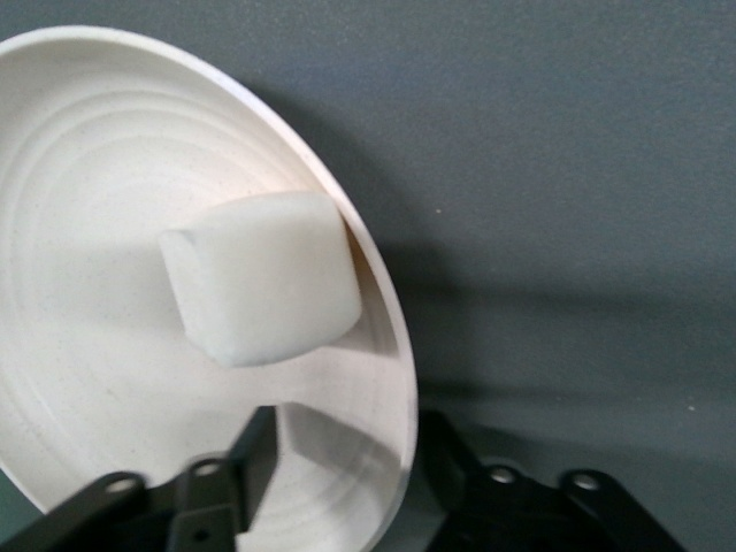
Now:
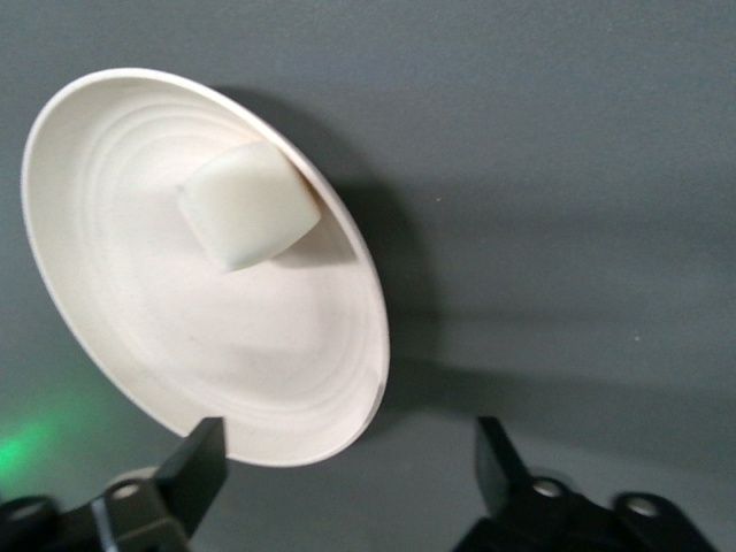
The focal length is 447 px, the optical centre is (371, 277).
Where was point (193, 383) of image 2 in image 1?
[90, 449]
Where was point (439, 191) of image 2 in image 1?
[442, 200]
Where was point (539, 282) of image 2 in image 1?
[565, 326]
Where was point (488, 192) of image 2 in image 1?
[505, 204]
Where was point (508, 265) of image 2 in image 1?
[526, 302]
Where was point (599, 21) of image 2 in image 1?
out of view
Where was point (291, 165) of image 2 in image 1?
moved
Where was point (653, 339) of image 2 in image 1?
[713, 410]
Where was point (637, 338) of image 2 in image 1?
[691, 407]
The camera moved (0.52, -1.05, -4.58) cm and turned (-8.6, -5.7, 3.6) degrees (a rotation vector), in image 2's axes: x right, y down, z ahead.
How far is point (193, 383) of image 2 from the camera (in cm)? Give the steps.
In image 1: (90, 449)
Lens distortion: small
With the camera's turn undone = (90, 449) rotated by (8.6, 5.7, -3.6) degrees = (167, 383)
Parallax in x = 167 - 193 = -26 px
Pixels from centre = 167 - 371 = -204 px
Depth = (focal length × move right - pixels from centre × move ahead) / parallax = (447 × 0.52 - (-204) × (-4.58)) / (-26) = (232.44 - 934.32) / (-26) = -701.88 / (-26) = 27.0 cm
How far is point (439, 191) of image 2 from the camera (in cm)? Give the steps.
In image 1: (442, 200)
Lens distortion: small
With the camera's turn undone = (442, 200) rotated by (8.6, 5.7, -3.6) degrees = (485, 120)
Parallax in y = 120 - 191 = -71 px
Pixels from centre = 120 - 277 = -157 px
Depth = (focal length × move down - pixels from centre × move ahead) / parallax = (447 × (-1.05) - (-157) × (-4.58)) / (-71) = (-469.35 - 719.06) / (-71) = -1188.41 / (-71) = 16.7 cm
